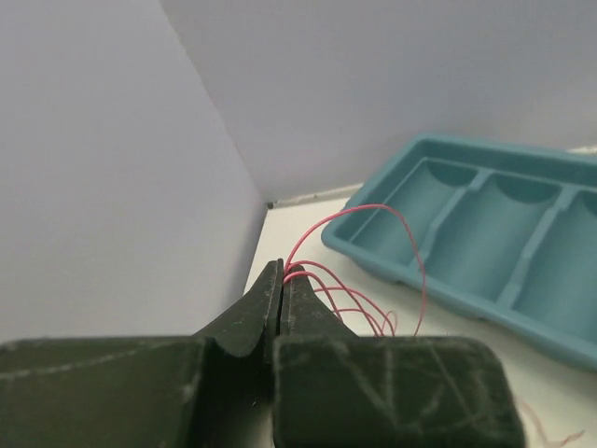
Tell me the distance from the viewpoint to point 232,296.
Approx. 26 inches.

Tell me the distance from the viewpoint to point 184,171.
Approx. 23 inches.

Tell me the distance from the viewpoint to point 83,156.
Approx. 16 inches.

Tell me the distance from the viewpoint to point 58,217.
Approx. 14 inches.

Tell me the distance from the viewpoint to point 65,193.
Approx. 15 inches.

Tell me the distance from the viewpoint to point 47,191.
Approx. 14 inches.

